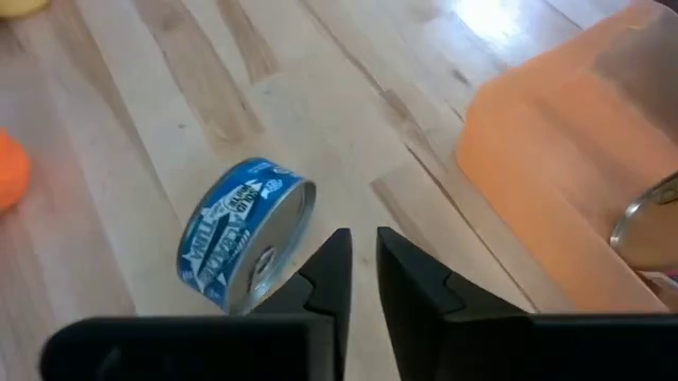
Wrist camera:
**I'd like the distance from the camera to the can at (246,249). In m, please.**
0.154 metres

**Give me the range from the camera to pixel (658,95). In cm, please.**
28.1 centimetres

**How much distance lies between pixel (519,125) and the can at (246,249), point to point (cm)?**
24.3 centimetres

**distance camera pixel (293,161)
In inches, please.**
10.4 inches

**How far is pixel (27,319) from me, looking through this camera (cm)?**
21.3 centimetres

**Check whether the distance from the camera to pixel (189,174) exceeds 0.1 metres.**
Yes

